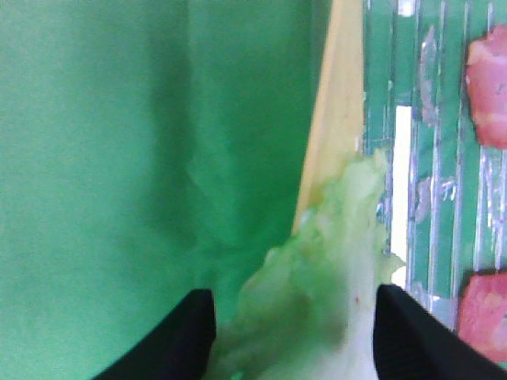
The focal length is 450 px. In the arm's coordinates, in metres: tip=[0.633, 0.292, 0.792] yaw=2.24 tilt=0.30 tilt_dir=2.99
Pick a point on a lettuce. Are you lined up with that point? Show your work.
Lettuce: at (290, 375)
Spot straight below the gripper: (291, 319)
Gap right in the picture ~ -0.002 m
Gap up in the picture ~ -0.010 m
Picture right, in the arm's axes = (cos(yaw), sin(yaw)) = (cos(2.24), sin(2.24)) = (-0.620, 0.784)
Picture up, in the arm's axes = (-sin(yaw), cos(yaw)) = (-0.784, -0.620)
Move = gap right * picture right + gap up * picture up = -0.002 * (-0.620, 0.784) + (-0.010) * (-0.784, -0.620) = (0.009, 0.005) m
New position = tip + move = (0.633, 0.292) + (0.009, 0.005) = (0.642, 0.297) m
Distance to move = sqrt(0.009**2 + 0.005**2) = 0.010 m
Lined up (within 0.02 m)? 0.010 < 0.02, so yes
